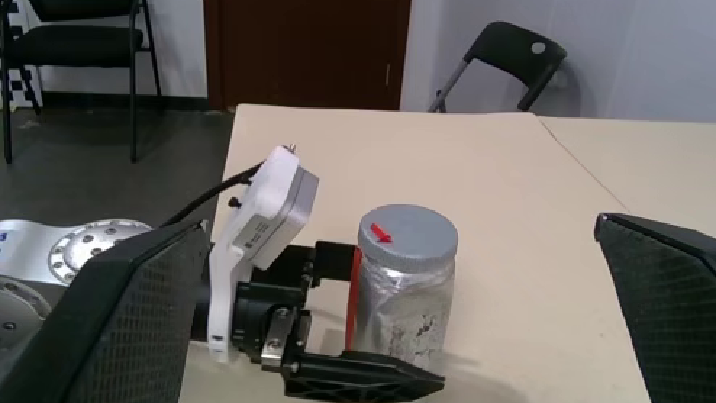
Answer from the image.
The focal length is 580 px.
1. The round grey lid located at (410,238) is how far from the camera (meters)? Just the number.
0.281
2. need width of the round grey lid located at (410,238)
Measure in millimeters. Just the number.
49
